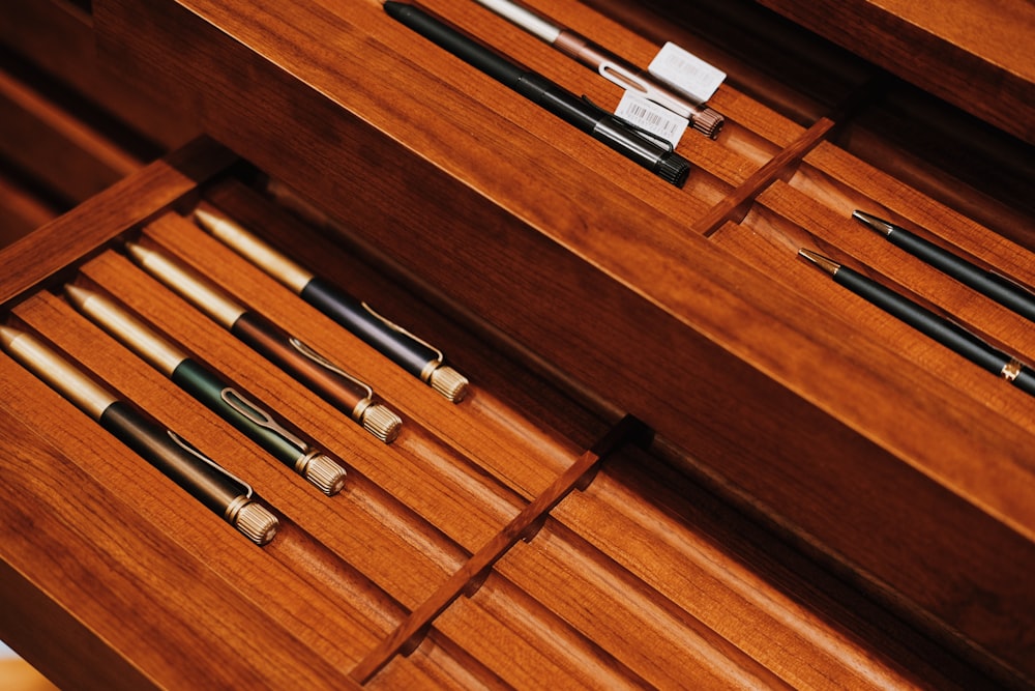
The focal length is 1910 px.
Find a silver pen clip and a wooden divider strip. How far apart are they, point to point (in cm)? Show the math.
Silver pen clip: pixel (208, 461), depth ≈ 71.6 cm
Wooden divider strip: pixel (499, 546), depth ≈ 70.0 cm
Difference in the image plane ≈ 11.3 cm
Depth difference = 71.6 - 70.0 = 1.6 cm
Distance = √(difference in the image plane² + depth difference²) = √(11.3² + 1.6²) = 11.4 cm
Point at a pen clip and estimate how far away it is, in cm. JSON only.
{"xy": [636, 127], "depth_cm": 77.8}
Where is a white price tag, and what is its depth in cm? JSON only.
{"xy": [686, 72], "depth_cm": 79.6}
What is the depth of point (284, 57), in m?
0.732
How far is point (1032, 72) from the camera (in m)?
0.706
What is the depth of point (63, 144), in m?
0.957
